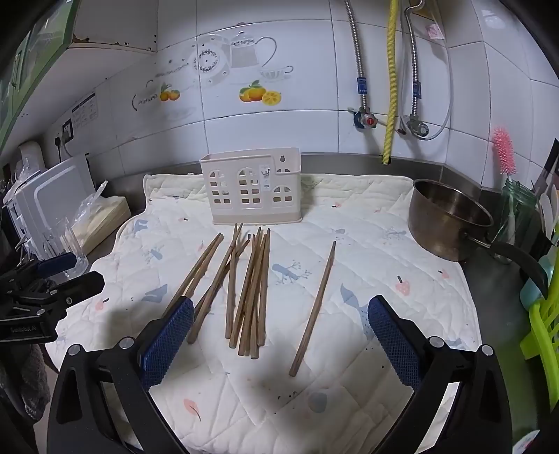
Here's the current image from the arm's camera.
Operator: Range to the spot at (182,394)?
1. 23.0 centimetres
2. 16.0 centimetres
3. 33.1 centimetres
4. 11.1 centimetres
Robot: 2. 16.0 centimetres
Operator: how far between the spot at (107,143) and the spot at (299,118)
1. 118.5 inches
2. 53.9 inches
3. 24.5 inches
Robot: 3. 24.5 inches
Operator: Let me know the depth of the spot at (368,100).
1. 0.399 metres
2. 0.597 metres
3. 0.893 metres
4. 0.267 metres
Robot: 1. 0.399 metres
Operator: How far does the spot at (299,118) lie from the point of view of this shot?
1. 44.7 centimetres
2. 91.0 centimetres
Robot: 1. 44.7 centimetres
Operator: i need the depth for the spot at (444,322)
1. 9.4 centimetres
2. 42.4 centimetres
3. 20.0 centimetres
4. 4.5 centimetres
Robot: 3. 20.0 centimetres
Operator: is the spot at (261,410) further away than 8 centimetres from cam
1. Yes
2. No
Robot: 1. Yes
